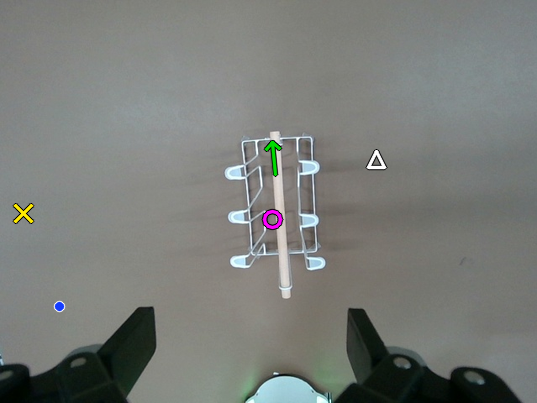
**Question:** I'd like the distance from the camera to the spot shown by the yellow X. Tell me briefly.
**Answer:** Looks like 26.5 in.

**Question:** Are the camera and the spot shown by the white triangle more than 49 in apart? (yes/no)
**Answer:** No.

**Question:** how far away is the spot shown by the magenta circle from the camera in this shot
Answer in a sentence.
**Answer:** That's 25.7 in.

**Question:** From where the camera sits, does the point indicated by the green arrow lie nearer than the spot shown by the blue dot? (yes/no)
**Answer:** Yes.

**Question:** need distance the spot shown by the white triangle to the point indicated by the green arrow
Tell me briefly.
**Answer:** roughly 10.5 in

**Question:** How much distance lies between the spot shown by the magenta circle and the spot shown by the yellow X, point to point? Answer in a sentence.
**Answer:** The distance is about 20.3 in.

